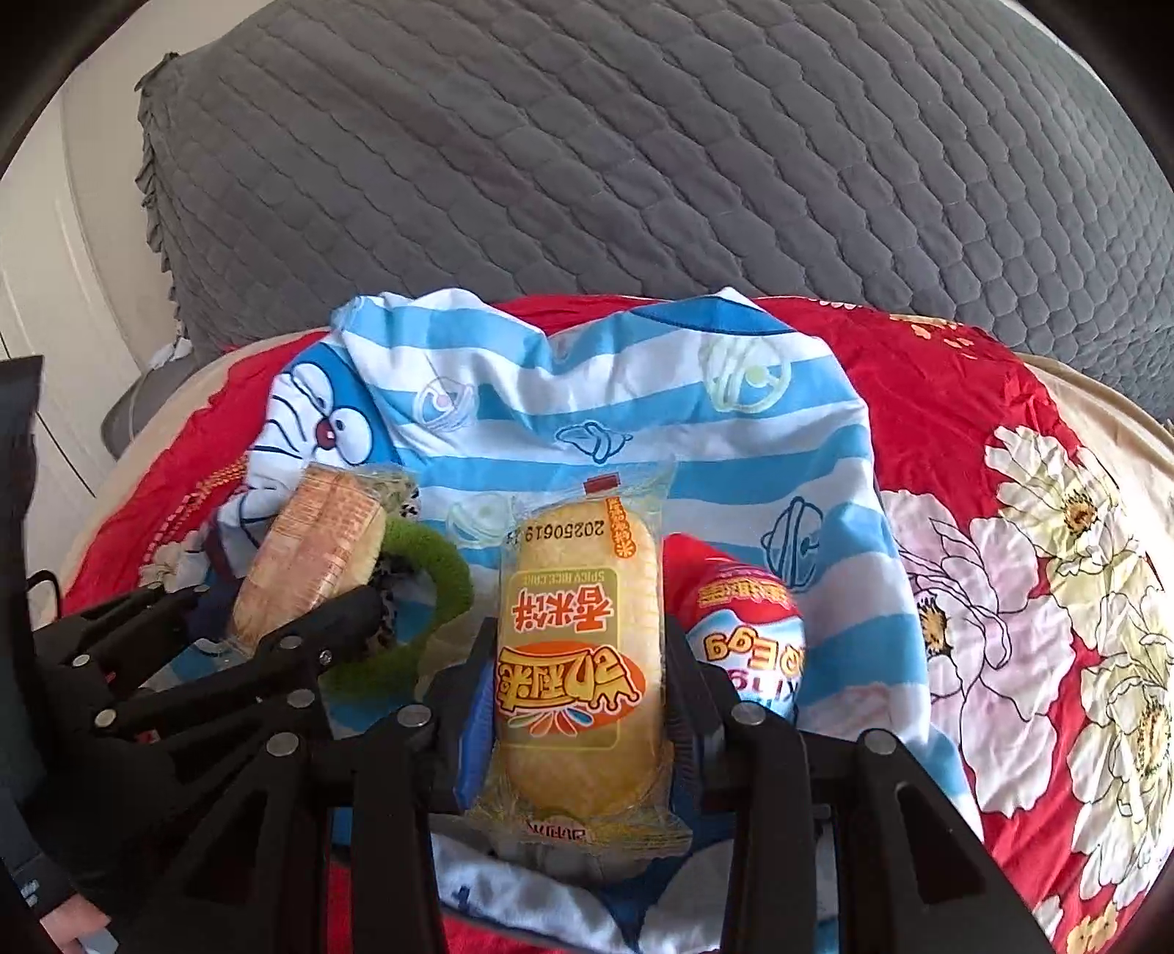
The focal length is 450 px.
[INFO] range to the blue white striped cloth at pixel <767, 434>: 18.3 centimeters.
